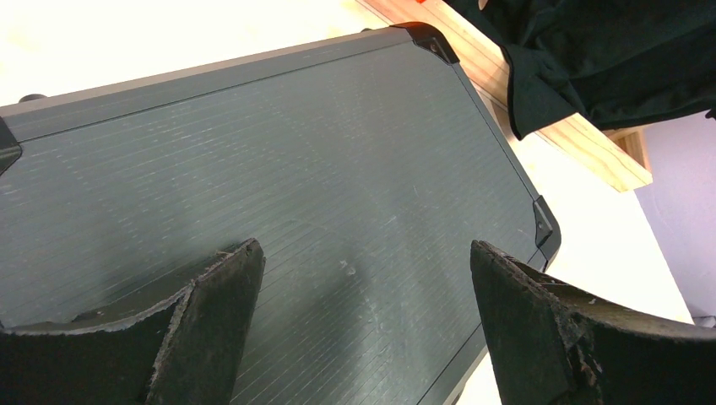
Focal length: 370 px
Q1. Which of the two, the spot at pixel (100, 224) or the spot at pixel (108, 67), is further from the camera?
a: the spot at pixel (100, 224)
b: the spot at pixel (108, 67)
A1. b: the spot at pixel (108, 67)

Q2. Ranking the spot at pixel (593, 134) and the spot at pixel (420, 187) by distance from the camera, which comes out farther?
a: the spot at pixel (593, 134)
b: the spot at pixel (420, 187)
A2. a: the spot at pixel (593, 134)

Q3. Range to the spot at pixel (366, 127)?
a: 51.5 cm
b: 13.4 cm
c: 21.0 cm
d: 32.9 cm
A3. c: 21.0 cm

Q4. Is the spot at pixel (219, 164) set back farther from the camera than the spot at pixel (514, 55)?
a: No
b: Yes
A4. a: No

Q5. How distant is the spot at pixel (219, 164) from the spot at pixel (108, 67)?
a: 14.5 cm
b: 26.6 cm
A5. a: 14.5 cm

